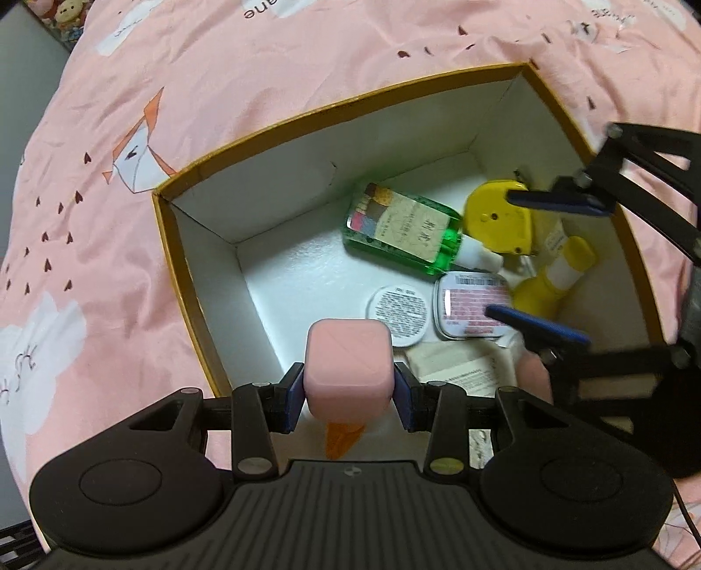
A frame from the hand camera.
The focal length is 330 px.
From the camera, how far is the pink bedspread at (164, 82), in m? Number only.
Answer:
0.270
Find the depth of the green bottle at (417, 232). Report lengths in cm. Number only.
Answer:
21.1
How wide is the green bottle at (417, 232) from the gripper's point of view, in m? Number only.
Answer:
0.048
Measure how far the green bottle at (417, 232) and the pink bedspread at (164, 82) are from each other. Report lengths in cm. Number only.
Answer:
32.9
